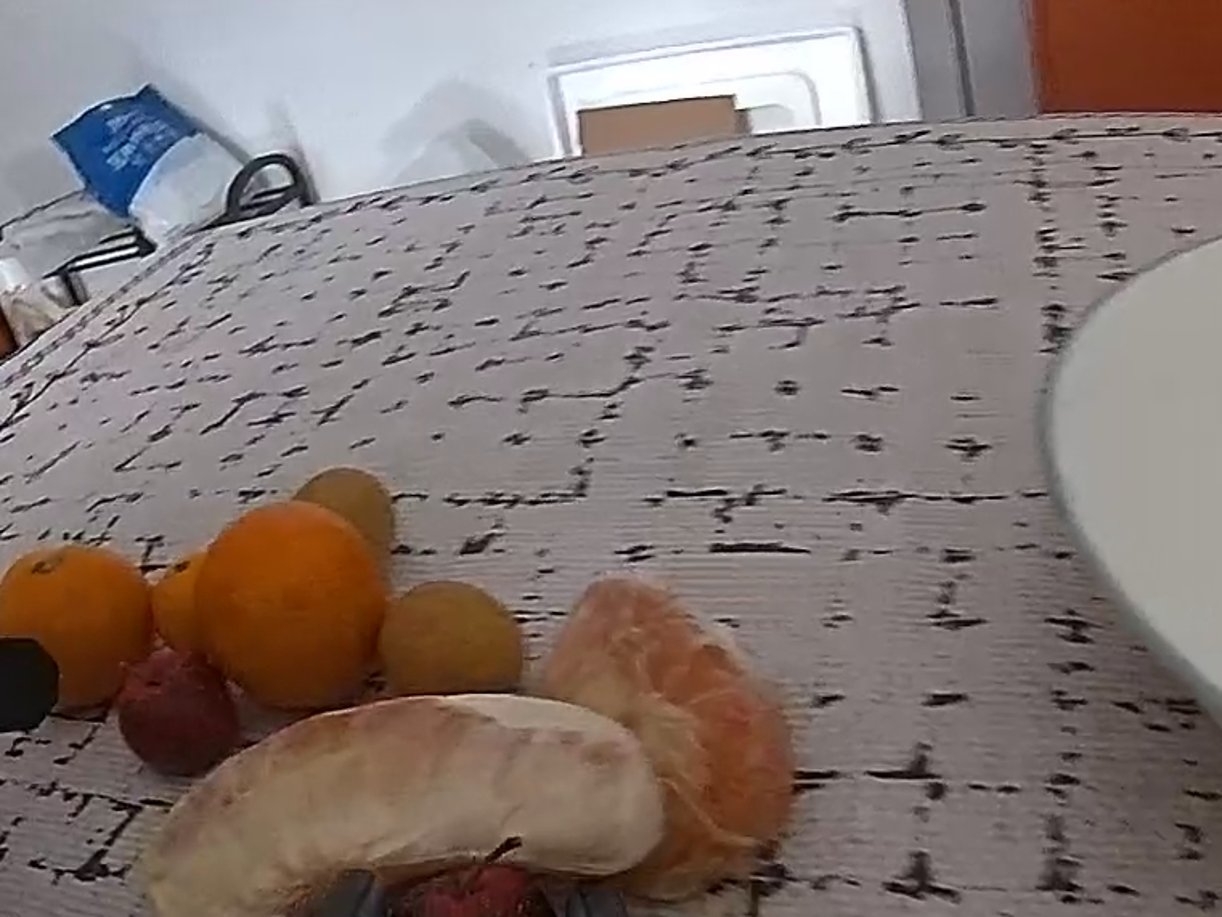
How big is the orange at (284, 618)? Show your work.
True size ≈ 3.9 cm
Edge pixels: (264, 702), (313, 505)
Size in the image = √((313 - 264)² + (702 - 505)²) = 203 px
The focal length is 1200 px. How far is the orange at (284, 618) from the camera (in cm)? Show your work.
Depth = focal length × true size / size in the image = 1200 × 3.9 / 203 = 23.1 cm
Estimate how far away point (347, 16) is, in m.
1.72
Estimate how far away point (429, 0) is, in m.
1.65
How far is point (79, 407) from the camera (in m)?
0.43
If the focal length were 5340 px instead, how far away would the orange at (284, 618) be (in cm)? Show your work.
Depth = focal length × true size / size in the image = 5340 × 3.9 / 203 = 102.6 cm
